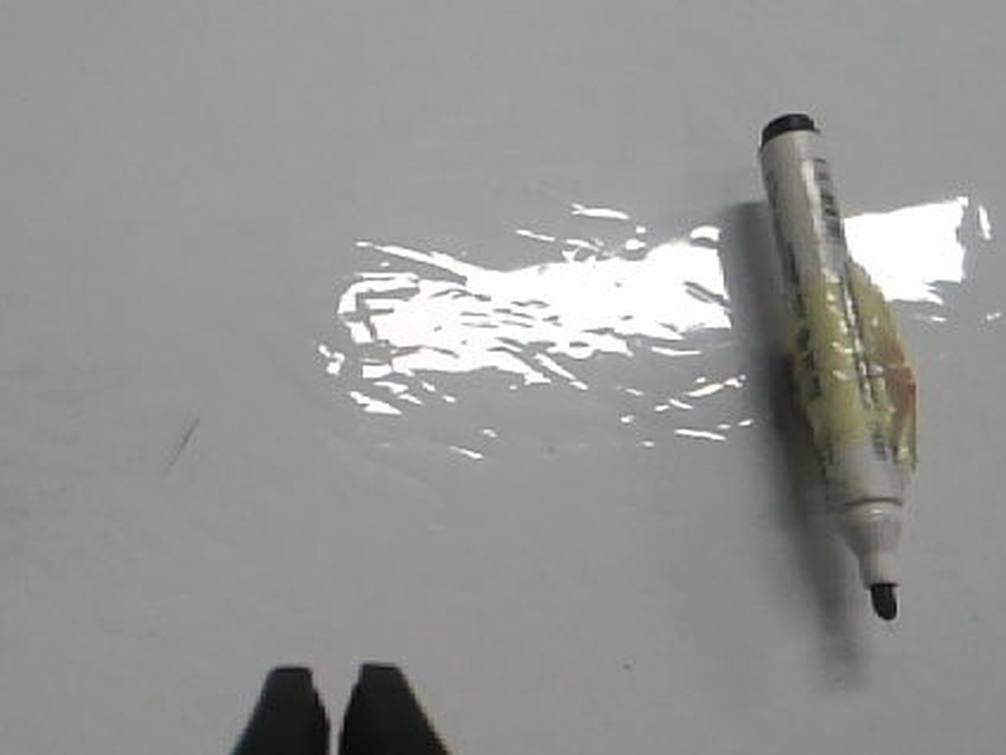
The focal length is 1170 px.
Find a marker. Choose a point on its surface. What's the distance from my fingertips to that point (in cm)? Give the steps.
Where the fingertips would meet: pixel (329, 751), depth ≈ 11.6 cm
Marker: pixel (857, 388), depth ≈ 25.1 cm
Ahead = object depth − fingertip depth = 25.1 − 11.6 = 13.5 cm
Right of the fingertips ≈ 11.2 cm
Down from the fingertips ≈ -3.9 cm
Straight-line distance = √(ahead² + right² + down²) = √(13.5² + 11.2² + (-3.9)²) = 18.0 cm
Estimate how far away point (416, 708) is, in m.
0.101
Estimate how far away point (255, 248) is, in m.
0.327
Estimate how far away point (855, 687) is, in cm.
27.1
